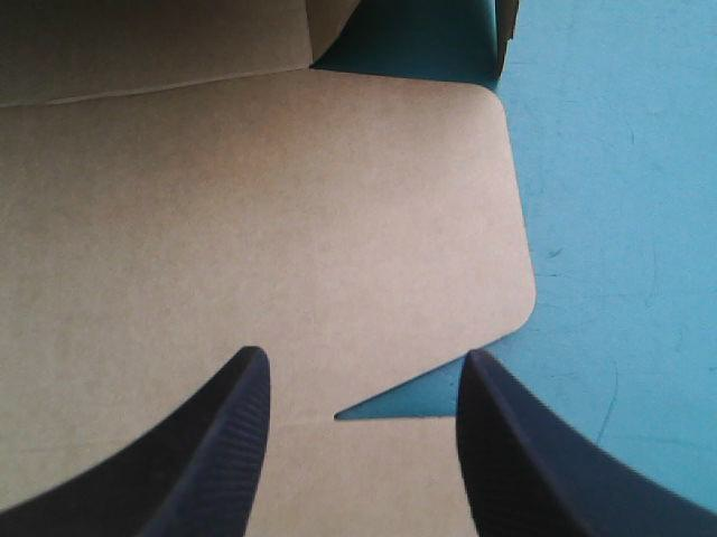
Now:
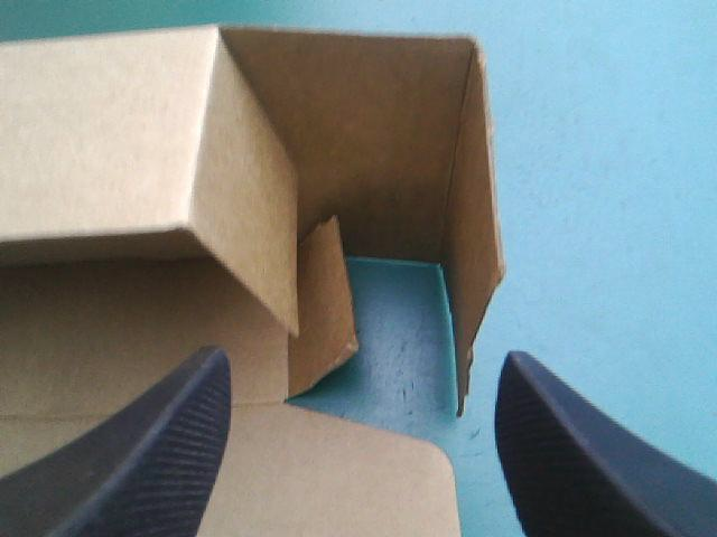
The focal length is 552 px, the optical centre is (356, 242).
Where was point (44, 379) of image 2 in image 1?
[54, 137]
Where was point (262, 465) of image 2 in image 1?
[294, 263]
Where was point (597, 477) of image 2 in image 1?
on the gripper
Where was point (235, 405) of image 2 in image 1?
[270, 194]
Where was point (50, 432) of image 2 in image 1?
[59, 195]
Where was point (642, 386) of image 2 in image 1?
out of view
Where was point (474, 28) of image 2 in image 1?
out of view
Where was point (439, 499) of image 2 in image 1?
[497, 326]
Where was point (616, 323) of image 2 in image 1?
out of view
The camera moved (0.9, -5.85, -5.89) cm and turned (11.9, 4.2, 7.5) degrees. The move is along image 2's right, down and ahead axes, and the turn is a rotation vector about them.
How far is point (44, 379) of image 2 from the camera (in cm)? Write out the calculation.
In image 1: (54, 137)
Lens distortion: small
Without the rotation = (54, 137) rotated by (-11.9, -4.2, -7.5) degrees = (-1, 295)
Shift in y = 295 - 379 = -84 px
Pixels from centre = 295 - 242 = 53 px
Depth = (focal length · move down - pixels from centre · move ahead) / shift = (552 · (-5.85) - 53 · (-5.89)) / (-84) = (-3229.2 - (-312.17)) / (-84) = -2917.03 / (-84) = 34.7 cm
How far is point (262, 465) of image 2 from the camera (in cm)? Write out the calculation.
In image 1: (294, 263)
Lens distortion: small
Without the rotation = (294, 263) rotated by (-11.9, -4.2, -7.5) degrees = (261, 392)
Shift in y = 392 - 465 = -73 px
Pixels from centre = 392 - 242 = 150 px
Depth = (focal length · move down - pixels from centre · move ahead) / shift = (552 · (-5.85) - 150 · (-5.89)) / (-73) = (-3229.2 - (-883.5)) / (-73) = -2345.7 / (-73) = 32.1 cm
